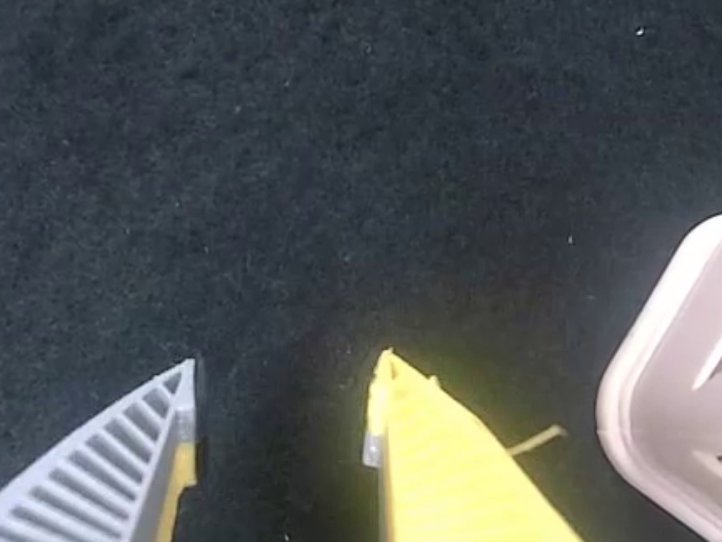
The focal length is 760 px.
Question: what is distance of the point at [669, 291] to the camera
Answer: approx. 18.0 cm

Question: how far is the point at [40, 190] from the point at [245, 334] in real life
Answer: approx. 5.4 cm

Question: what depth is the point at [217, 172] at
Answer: approx. 16.7 cm

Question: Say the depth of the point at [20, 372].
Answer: approx. 15.0 cm

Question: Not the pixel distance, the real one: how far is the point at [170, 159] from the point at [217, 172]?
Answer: approx. 1.1 cm

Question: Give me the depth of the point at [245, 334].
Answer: approx. 16.2 cm

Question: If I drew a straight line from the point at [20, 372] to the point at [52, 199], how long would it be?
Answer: approx. 3.7 cm

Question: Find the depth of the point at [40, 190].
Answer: approx. 15.7 cm

